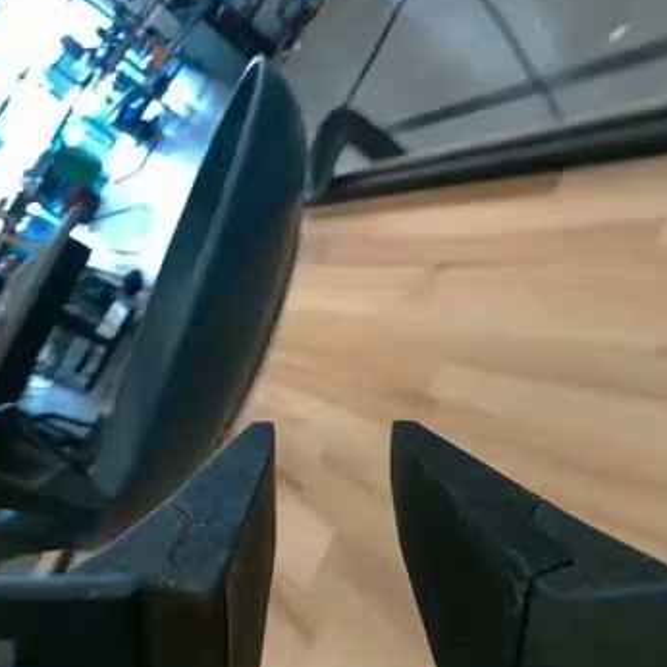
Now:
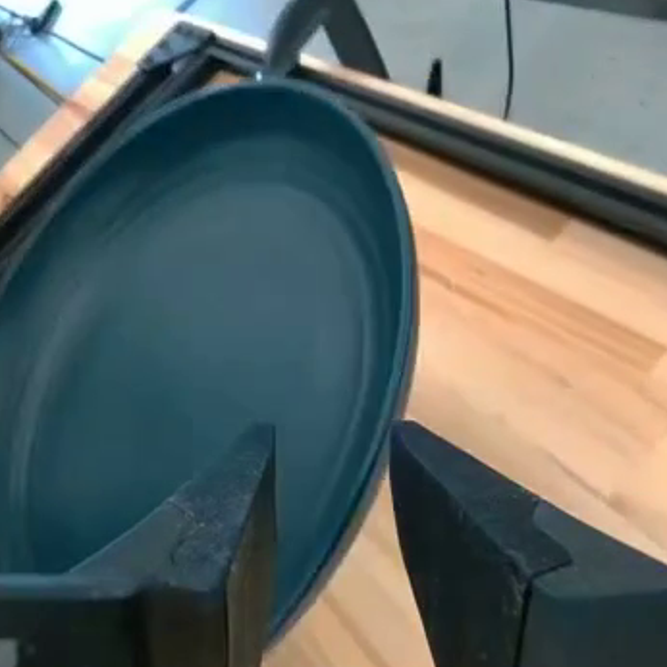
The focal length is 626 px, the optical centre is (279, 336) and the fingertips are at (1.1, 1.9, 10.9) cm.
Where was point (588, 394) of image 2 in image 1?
[606, 282]
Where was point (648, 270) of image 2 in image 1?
[636, 174]
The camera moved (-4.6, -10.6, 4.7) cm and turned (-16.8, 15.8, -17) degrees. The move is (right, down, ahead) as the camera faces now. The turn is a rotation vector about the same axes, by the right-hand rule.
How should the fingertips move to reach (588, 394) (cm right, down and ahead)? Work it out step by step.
In image 1: (606, 282)
Lens distortion: small
Corrected for the turn = (606, 282) rotated by (16.8, -15.8, 17) degrees = (448, 175)
Parallax in y = 175 - 394 = -219 px
Pixels from centre = 175 - 336 = -161 px
Depth = (focal length × move down - pixels from centre × move ahead) / parallax = (626 × (-10.6) - (-161) × 4.7) / (-219) = (-6635.6 - (-756.7)) / (-219) = -5878.9 / (-219) = 26.8 cm
Right of the camera ≈ 13.4 cm
Down from the camera ≈ 2.5 cm
Offset = (right, down, depth) - fingertips = (13.4, 2.5, 26.8) - (1.1, 1.9, 10.9) = (12.3, 0.6, 15.9) cm
If I closed now, would that point be between the fingertips? no
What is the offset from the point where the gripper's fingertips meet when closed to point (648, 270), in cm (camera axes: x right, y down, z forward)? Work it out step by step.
In image 1: (636, 174)
Lens distortion: small
Corrected for the turn = (636, 174) rotated by (16.8, -15.8, 17) degrees = (513, 83)
Parallax in y = 83 - 270 = -187 px
Pixels from centre = 83 - 336 = -253 px
Depth = (focal length × move down - pixels from centre × move ahead) / parallax = (626 × (-10.6) - (-253) × 4.7) / (-187) = (-6635.6 - (-1189.1)) / (-187) = -5446.5 / (-187) = 29.1 cm
Right of the camera ≈ 17.4 cm
Down from the camera ≈ -3.1 cm
Offset = (right, down, depth) - fingertips = (17.4, -3.1, 29.1) - (1.1, 1.9, 10.9) = (16.3, -5.0, 18.2) cm
If I closed now, would that point be between the fingertips? no
